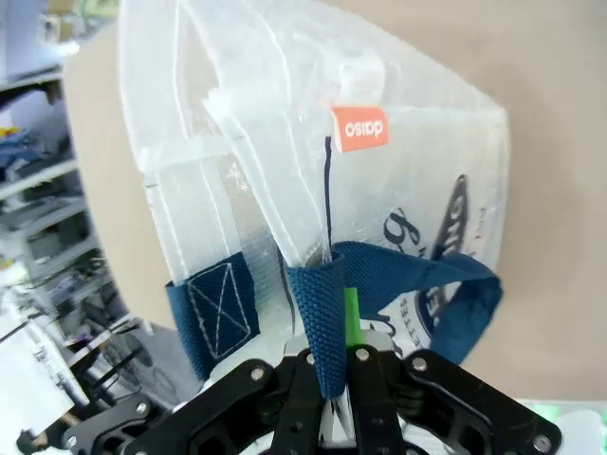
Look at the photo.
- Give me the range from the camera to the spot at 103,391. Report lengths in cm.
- Approximately 253.6 centimetres.
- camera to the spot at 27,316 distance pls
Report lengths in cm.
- Approximately 180.4 centimetres.
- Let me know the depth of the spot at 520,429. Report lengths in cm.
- Approximately 6.8 centimetres.
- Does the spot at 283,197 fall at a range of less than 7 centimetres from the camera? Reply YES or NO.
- NO.
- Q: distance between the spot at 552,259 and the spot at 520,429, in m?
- Approximately 0.321 metres.
